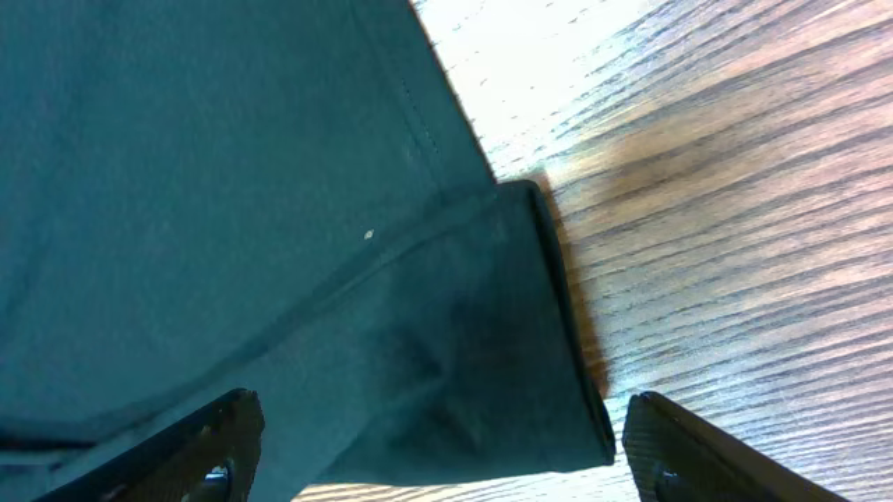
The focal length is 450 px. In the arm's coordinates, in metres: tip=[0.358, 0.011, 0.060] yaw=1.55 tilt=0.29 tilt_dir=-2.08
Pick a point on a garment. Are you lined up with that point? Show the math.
Garment: pixel (268, 241)
Spot straight below the gripper: (493, 293)
Error right in the picture: about -0.091 m
Error up in the picture: about 0.011 m
Picture right, in the arm's axes = (cos(yaw), sin(yaw)) = (cos(1.55), sin(1.55)) = (0.021, 1.000)
Picture up, in the arm's axes = (-sin(yaw), cos(yaw)) = (-1.000, 0.021)
Move = error right * picture right + error up * picture up = -0.091 * (0.021, 1.000) + 0.011 * (-1.000, 0.021) = (-0.013, -0.091) m
Target = tip + move = (0.358, 0.011) + (-0.013, -0.091) = (0.345, -0.080) m
Distance to move = sqrt((-0.013)^2 + (-0.091)^2) = 0.092 m
Lined up (within 0.02 m)? 0.092 >= 0.02, so no
